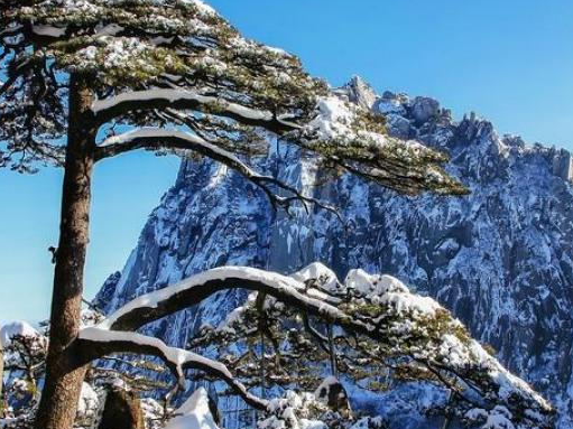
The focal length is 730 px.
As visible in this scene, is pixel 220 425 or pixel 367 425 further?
pixel 220 425

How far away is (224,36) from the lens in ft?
29.2

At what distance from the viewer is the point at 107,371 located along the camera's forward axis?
16.2 metres

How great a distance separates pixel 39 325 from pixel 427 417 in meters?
9.37

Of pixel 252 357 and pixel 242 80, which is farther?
pixel 252 357

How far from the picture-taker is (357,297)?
9.11 m

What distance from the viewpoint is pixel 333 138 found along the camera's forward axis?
27.2 ft

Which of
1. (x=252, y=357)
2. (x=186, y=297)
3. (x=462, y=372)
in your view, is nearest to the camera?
(x=462, y=372)

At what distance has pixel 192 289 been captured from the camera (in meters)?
9.67

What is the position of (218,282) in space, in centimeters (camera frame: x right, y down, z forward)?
(-92, 92, 977)

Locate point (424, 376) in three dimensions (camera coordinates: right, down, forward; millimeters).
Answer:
(1807, 2133, 9577)

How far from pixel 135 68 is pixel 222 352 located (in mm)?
7140

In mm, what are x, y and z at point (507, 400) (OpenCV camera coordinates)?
(2331, 1967, 7744)

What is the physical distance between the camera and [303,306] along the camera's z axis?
30.9 feet

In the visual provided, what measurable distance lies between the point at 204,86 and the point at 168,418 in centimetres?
432

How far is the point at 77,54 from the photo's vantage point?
726 cm

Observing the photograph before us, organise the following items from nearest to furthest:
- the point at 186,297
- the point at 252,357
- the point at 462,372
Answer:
1. the point at 462,372
2. the point at 186,297
3. the point at 252,357

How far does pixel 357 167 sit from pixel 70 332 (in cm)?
437

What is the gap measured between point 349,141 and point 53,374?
15.9ft

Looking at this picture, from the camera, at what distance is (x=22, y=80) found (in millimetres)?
10830

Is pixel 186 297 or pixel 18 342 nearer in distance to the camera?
pixel 186 297

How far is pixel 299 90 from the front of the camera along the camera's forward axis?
8.99 m

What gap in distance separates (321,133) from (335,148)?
9.3 inches
